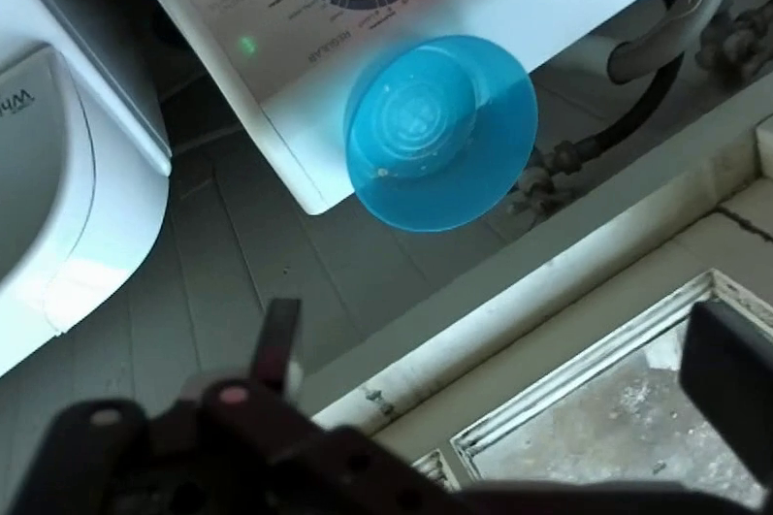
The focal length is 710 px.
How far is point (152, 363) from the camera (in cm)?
77.8
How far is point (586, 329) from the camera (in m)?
0.56
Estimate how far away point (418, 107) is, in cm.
44.3
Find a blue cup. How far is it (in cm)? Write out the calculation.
Pixel: (443, 103)
Edge pixels: (351, 179), (532, 88)
Size in the image = sqrt((532 - 351)**2 + (179 - 88)**2) = 203 px
Real size ~ 12.0 cm
Depth = focal length * real size / size in the image = 710 * 12.0 / 203 = 42.0 cm
